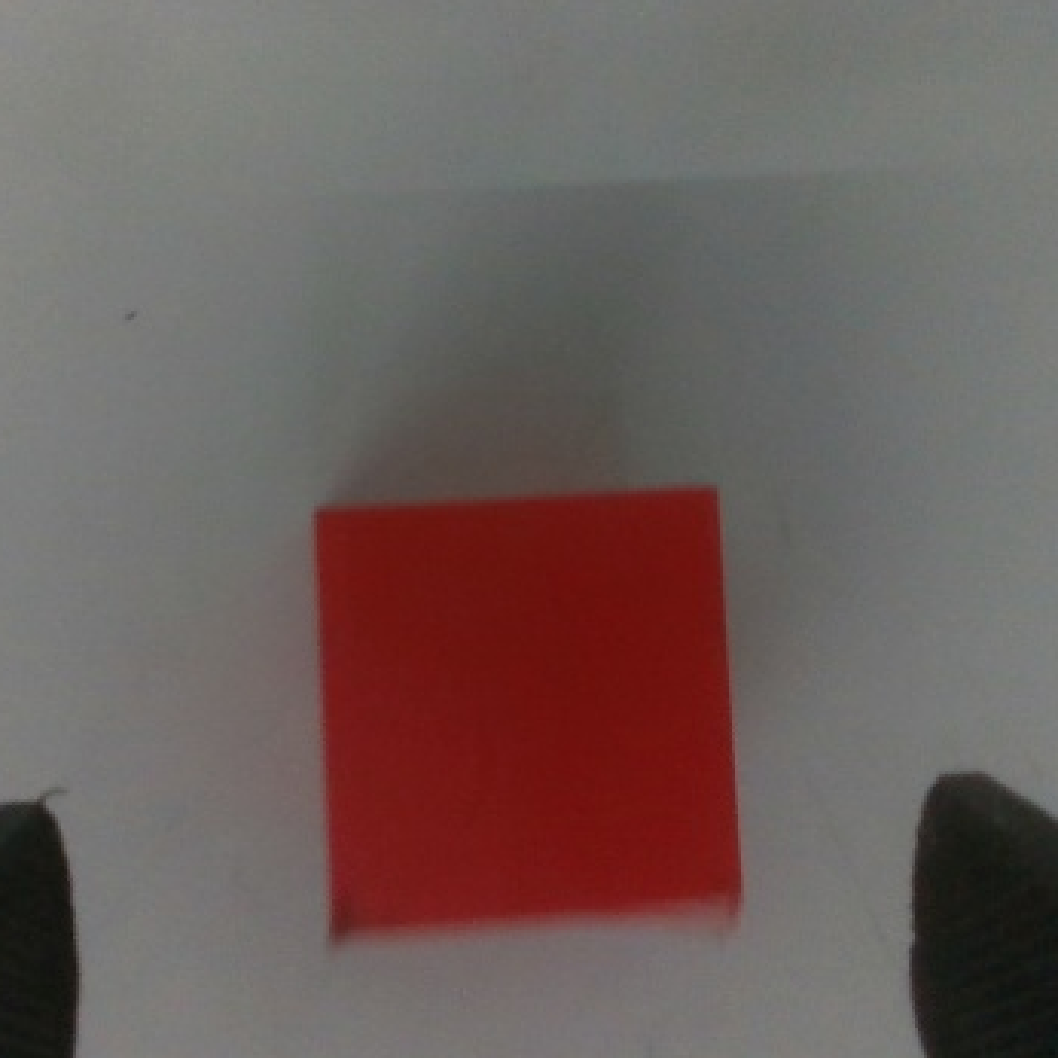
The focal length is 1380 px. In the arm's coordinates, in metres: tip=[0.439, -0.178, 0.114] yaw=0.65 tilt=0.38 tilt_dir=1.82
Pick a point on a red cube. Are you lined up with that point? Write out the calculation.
Red cube: at (525, 611)
Going straight down, the gripper lands at: (428, 798)
Offset right in the image ~ 0.013 m
Offset up in the image ~ 0.022 m
Image right, in the arm's axes = (cos(yaw), sin(yaw)) = (cos(0.65), sin(0.65)) = (0.796, 0.605)
Image up, in the arm's axes = (-sin(yaw), cos(yaw)) = (-0.605, 0.796)
Move = offset right * image right + offset up * image up = 0.013 * (0.796, 0.605) + 0.022 * (-0.605, 0.796) = (-0.003, 0.025) m
Target = tip + move = (0.439, -0.178) + (-0.003, 0.025) = (0.436, -0.153) m
Length of the move = sqrt((-0.003)**2 + 0.025**2) = 0.025 m
Lined up (within 0.02 m)? 0.025 >= 0.02, so no
